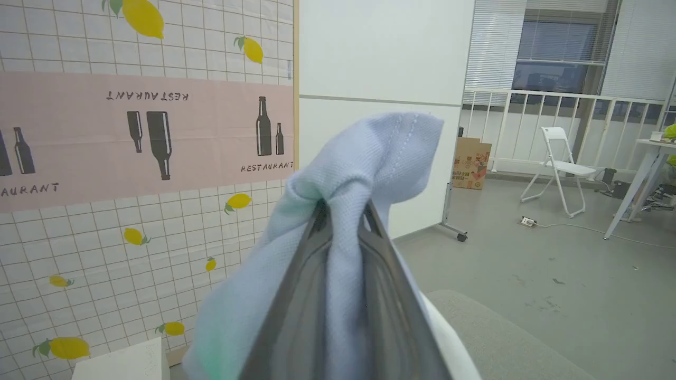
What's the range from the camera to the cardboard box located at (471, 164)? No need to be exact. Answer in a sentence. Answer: Measured from the camera, the cardboard box located at (471, 164) is 264 centimeters away.
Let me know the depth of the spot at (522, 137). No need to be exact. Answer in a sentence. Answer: Measured from the camera, the spot at (522, 137) is 287 centimeters away.
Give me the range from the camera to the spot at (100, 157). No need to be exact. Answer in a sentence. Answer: Measured from the camera, the spot at (100, 157) is 60 centimeters away.
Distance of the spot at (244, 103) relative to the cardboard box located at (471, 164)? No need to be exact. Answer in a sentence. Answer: The distance separating the cardboard box located at (471, 164) and the spot at (244, 103) is roughly 252 centimeters.
